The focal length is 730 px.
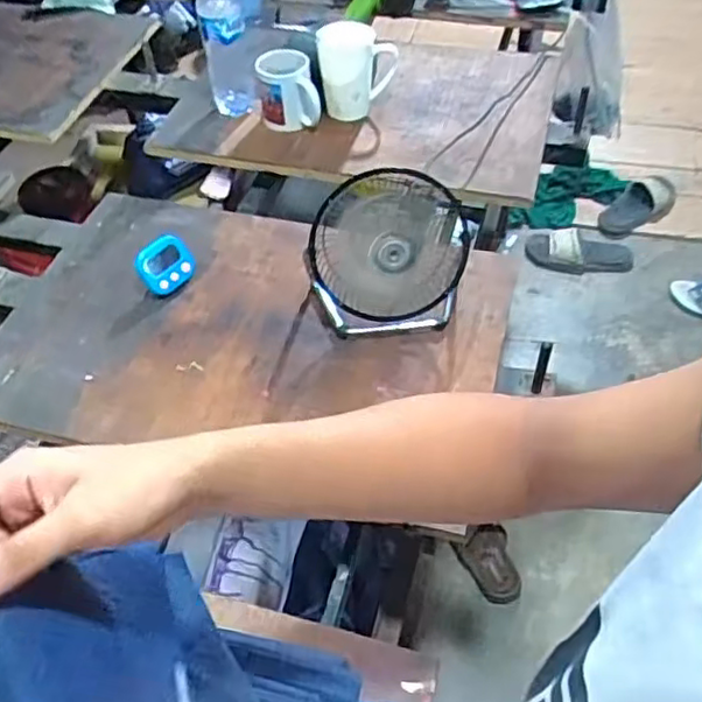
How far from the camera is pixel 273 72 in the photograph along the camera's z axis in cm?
114.3

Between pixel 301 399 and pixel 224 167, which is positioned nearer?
pixel 301 399

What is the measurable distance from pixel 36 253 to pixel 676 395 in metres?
0.871

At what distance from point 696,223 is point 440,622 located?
1644 millimetres

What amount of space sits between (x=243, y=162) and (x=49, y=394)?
49.0 cm

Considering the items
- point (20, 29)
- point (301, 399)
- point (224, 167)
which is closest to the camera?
point (301, 399)

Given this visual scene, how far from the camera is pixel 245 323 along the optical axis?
91.5 cm

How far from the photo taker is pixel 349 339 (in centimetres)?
88.0

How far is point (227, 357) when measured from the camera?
2.944ft

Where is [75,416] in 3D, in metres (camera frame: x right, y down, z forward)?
(-0.311, 0.074, 0.826)

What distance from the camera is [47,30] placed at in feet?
4.717

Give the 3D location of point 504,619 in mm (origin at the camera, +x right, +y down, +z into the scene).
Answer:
(325, 570, 1571)

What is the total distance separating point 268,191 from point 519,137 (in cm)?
41.6

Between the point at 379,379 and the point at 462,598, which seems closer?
the point at 379,379

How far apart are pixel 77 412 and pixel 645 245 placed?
204.7 cm

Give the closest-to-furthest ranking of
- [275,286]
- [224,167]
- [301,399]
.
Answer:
[301,399]
[275,286]
[224,167]

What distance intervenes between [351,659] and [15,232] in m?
0.759

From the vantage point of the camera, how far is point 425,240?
853 millimetres

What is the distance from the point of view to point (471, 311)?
89.1 centimetres

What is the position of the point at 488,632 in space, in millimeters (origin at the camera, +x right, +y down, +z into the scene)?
(291, 599, 1577)

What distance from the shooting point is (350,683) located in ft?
2.002

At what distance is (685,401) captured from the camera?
1.313 ft

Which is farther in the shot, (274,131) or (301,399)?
(274,131)
